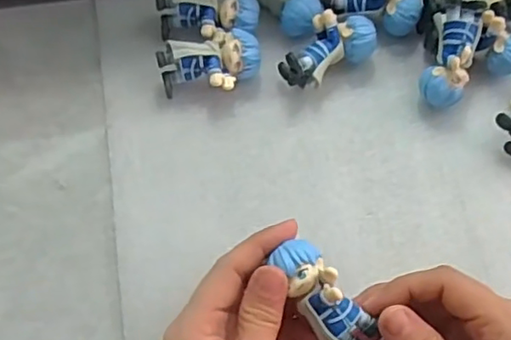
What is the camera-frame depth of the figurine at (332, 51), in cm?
37.7
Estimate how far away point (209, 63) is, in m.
0.36
